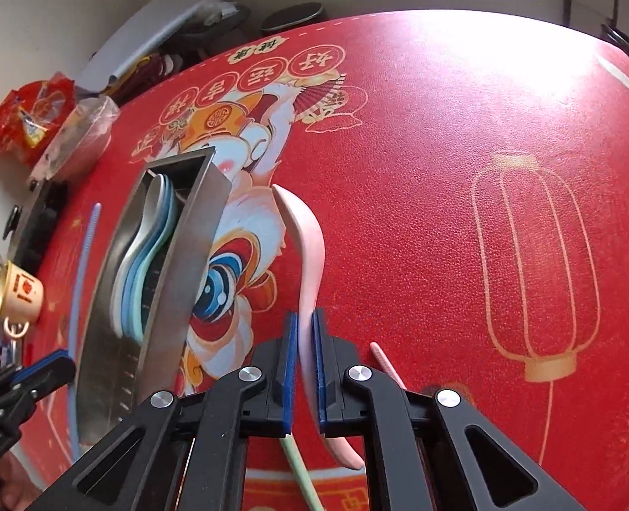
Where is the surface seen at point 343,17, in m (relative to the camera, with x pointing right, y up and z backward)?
(0.123, 0.911, -0.784)

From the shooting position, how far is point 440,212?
0.163 meters

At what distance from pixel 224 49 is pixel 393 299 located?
113.8 centimetres

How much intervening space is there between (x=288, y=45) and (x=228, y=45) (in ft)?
2.593

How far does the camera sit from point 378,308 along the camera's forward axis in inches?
6.06

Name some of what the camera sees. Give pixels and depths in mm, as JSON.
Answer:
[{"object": "pink spoon", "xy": [304, 242], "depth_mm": 134}, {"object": "red table mat", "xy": [422, 178], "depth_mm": 176}]

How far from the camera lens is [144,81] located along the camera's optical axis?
0.555m

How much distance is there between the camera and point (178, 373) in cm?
17.5

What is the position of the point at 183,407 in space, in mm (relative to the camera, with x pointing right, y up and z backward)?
(-39, -46, -69)

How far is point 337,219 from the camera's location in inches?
7.23

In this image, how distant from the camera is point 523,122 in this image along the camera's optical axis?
0.543ft

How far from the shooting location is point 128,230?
0.690 feet

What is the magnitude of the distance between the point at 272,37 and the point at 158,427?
0.493 meters

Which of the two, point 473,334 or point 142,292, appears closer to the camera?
point 473,334

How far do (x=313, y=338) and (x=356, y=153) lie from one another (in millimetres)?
149

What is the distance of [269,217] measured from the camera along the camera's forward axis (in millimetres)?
202

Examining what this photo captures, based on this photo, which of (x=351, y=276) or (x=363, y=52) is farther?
(x=363, y=52)

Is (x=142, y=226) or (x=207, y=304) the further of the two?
(x=142, y=226)
